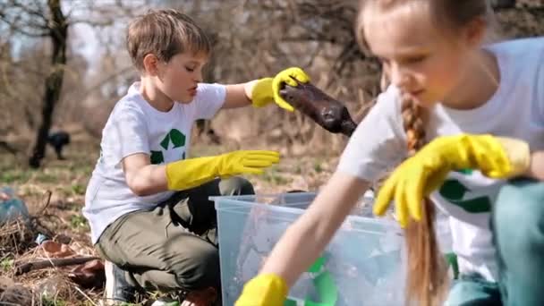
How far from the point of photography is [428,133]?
4.81 ft

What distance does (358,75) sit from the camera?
6809mm

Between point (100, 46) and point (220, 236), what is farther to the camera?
point (100, 46)

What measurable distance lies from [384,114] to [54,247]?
1.58 m

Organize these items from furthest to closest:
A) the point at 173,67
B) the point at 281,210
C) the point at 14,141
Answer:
the point at 14,141 → the point at 173,67 → the point at 281,210

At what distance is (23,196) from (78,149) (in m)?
6.32

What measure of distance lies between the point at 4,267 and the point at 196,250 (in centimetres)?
73

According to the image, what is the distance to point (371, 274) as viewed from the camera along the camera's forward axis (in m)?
1.66

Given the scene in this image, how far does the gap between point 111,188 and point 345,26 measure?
4942mm

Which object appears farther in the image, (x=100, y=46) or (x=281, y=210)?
(x=100, y=46)

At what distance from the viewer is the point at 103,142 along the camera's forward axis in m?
2.33

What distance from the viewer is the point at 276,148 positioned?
7.16 m

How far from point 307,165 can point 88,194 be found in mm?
3365

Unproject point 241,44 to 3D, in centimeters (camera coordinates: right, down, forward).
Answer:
(-28, -99, 700)

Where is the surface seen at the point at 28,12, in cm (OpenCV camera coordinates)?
(-190, -110, 602)

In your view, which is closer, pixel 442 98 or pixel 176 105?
pixel 442 98

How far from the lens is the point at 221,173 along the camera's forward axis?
2012 millimetres

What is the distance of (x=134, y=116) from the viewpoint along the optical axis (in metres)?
2.23

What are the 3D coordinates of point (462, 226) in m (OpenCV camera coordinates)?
(0.39, 0.15, 1.56)

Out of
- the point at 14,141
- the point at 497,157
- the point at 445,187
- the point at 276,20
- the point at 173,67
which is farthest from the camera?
the point at 14,141

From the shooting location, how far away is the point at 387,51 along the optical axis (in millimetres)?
1292

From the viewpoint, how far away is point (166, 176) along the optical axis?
6.64ft

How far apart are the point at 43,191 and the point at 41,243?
2.26m
